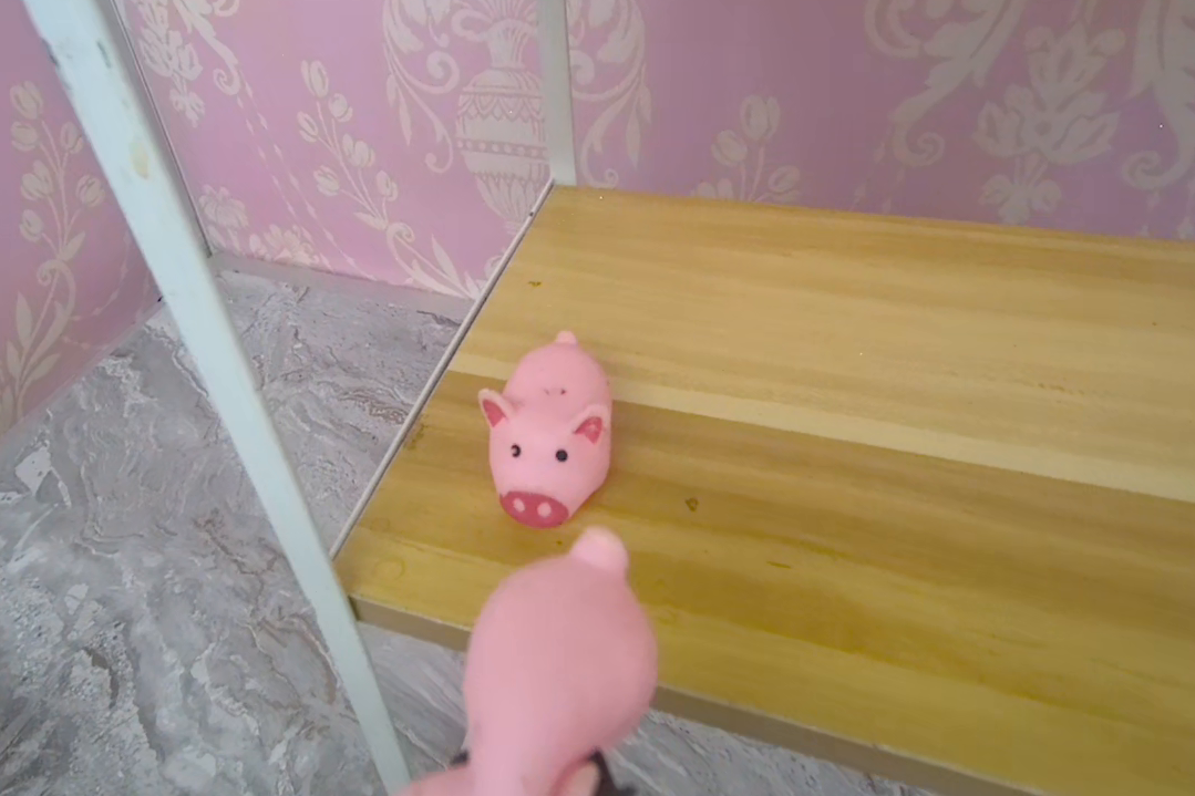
[request] What's the grasp width for the toy pig at (549, 425)?
1) 0.006 m 2) 0.014 m 3) 0.066 m 4) 0.030 m
[reply] 4) 0.030 m
[request] What distance separates the toy pig at (549, 425) from the camera?
1) 0.086 m 2) 0.019 m 3) 0.040 m 4) 0.182 m
[reply] 4) 0.182 m
[request] Could you tell me how long the toy pig at (549, 425) is in the real world?
1) 0.187 m 2) 0.090 m 3) 0.044 m
[reply] 3) 0.044 m
